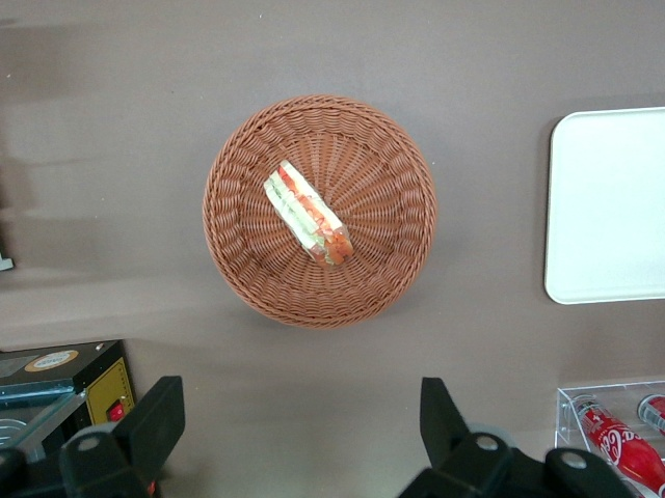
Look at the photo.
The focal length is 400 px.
camera range to the basket seen at (249, 259) - 55.6 cm
range to the tray seen at (608, 208) - 55.7 cm
Euclidean distance pixel (254, 121) to the tray seen at (608, 208) - 49.2 cm
farther item, the sandwich seen at (307, 212) vs pixel (217, 150) - pixel (217, 150)
pixel (187, 377) z distance from camera - 60.8 cm
